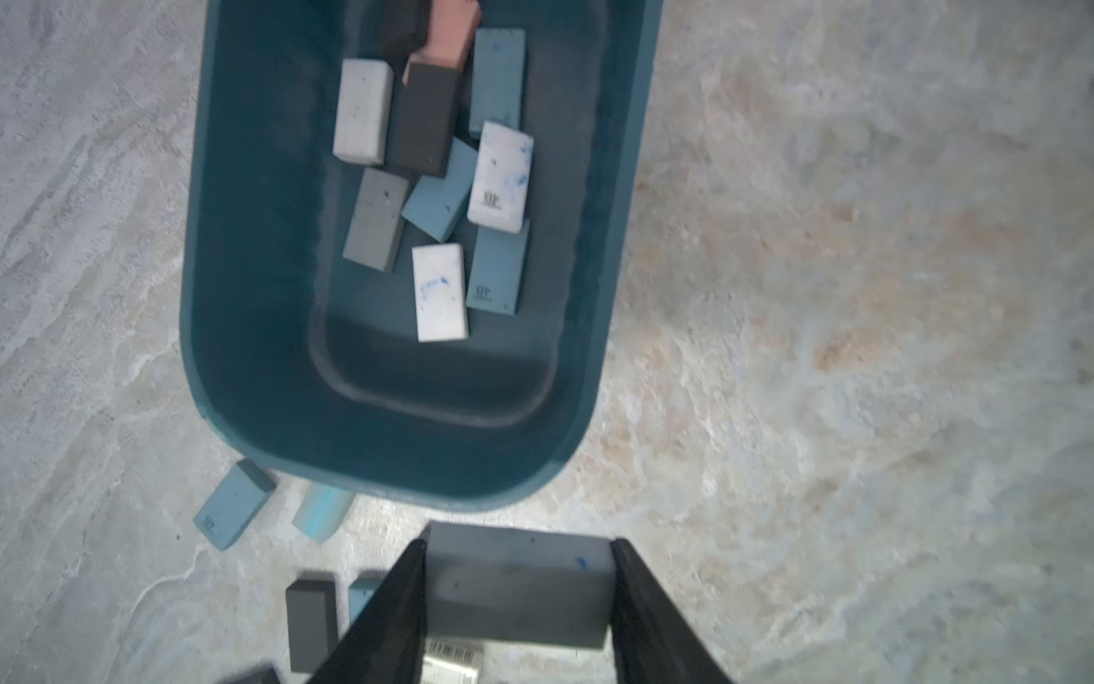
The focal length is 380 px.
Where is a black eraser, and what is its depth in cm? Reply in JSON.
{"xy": [309, 597], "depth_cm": 21.1}
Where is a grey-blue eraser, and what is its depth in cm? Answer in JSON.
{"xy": [245, 488], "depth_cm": 21.4}
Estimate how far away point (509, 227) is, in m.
0.179
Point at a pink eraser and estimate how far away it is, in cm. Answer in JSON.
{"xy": [457, 32], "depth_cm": 18.5}
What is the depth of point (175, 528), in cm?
23.1
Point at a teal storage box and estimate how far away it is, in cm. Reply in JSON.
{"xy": [450, 426], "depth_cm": 19.5}
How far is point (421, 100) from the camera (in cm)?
18.0
